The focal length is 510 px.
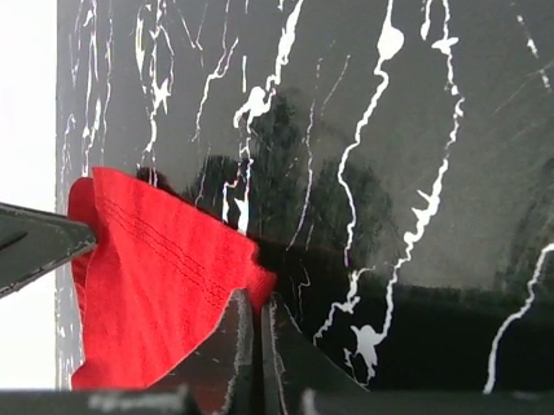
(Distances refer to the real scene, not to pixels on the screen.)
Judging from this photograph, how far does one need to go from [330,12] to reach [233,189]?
0.225 ft

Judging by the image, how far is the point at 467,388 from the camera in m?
0.10

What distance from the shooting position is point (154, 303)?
21.7cm

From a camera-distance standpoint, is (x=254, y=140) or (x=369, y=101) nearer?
(x=369, y=101)

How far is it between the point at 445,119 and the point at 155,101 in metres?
0.16

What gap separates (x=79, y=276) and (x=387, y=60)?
0.24m

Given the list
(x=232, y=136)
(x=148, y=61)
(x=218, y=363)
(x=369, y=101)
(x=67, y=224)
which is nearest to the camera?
(x=218, y=363)

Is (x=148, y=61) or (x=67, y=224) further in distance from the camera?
(x=67, y=224)

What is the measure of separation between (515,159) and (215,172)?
0.12 m

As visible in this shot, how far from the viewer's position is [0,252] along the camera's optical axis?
0.839ft

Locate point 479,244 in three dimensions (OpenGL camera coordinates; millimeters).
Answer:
(38, -7, -95)

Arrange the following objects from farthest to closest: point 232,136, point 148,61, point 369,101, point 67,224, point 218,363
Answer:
point 67,224 > point 148,61 > point 232,136 > point 369,101 > point 218,363

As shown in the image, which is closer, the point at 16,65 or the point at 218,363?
the point at 218,363

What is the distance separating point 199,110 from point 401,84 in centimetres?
10.2

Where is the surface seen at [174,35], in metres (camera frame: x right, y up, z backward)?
(-0.043, 0.071, -0.212)

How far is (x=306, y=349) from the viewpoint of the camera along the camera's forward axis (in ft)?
0.32

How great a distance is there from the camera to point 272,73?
0.497ft

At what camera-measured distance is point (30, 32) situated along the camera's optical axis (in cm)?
44.4

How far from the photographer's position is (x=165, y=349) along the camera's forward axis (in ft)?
0.68

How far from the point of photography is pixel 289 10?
0.470 feet

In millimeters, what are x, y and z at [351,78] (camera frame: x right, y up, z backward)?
(18, 31, -123)

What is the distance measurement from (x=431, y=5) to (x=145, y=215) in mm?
161

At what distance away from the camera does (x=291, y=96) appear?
143 millimetres
